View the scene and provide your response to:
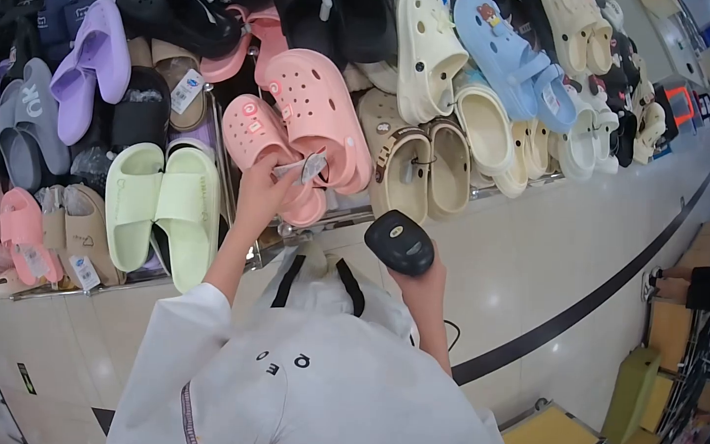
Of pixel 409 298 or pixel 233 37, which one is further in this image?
pixel 233 37

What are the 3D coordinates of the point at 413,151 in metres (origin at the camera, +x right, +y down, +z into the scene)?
(0.108, -0.125, 0.532)

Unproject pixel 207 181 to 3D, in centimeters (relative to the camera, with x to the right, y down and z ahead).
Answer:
(-24.2, -6.7, 45.4)

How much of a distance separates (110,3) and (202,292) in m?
0.545

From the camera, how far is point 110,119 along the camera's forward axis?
1.260ft

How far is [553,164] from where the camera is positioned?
67.4 centimetres

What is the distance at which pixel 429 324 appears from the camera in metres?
0.373

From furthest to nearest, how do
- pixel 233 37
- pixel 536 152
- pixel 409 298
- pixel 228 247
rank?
pixel 536 152 → pixel 233 37 → pixel 409 298 → pixel 228 247

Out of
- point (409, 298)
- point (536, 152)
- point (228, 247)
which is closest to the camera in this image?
point (228, 247)

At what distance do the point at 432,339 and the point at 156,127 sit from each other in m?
0.562

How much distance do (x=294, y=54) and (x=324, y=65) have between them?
0.051 metres

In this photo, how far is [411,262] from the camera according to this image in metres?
0.391

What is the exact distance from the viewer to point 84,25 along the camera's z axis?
0.276 meters

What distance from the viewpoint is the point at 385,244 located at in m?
0.401

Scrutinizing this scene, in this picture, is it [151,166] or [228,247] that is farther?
[151,166]

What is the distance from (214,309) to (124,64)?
0.408 m

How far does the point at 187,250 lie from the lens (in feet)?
1.523

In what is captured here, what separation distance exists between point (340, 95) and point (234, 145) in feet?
0.651

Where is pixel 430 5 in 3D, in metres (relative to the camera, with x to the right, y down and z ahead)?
(0.135, -0.334, 0.378)

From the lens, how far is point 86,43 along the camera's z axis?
332 mm

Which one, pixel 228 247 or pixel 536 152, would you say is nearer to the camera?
pixel 228 247

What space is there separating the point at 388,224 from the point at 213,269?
0.771 feet

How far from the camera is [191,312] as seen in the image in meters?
0.299
